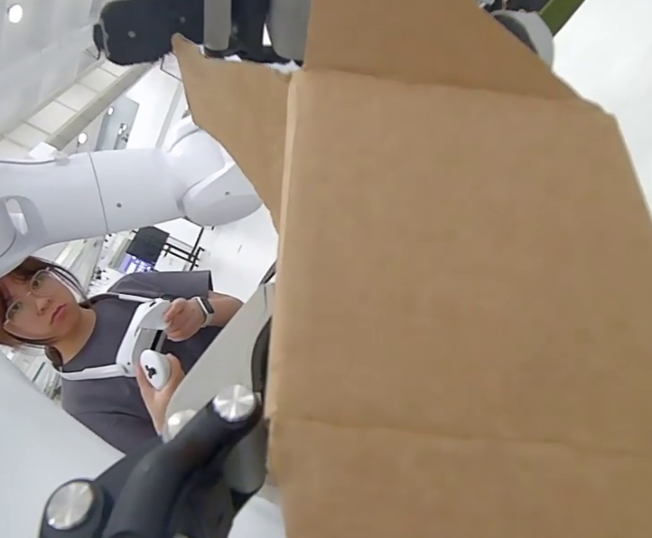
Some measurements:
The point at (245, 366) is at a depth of 0.09 meters.
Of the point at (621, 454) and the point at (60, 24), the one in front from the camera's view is the point at (621, 454).
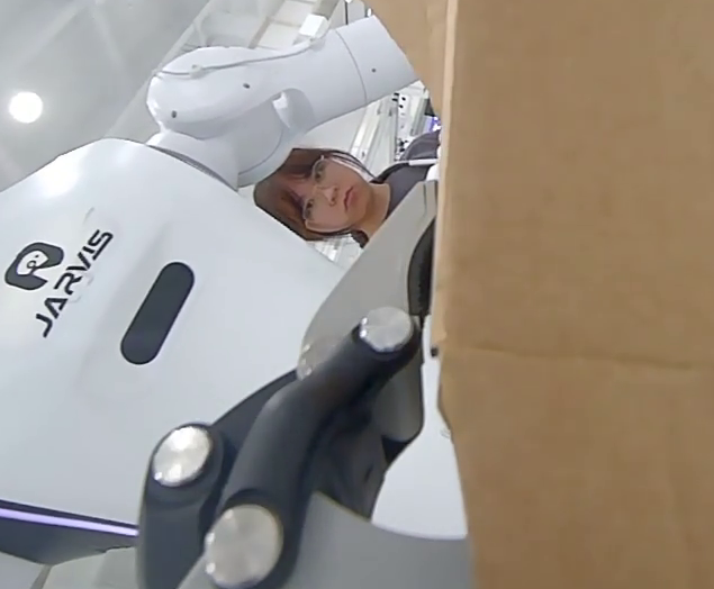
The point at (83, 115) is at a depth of 4.74 meters.
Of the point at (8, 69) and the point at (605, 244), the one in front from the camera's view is the point at (605, 244).
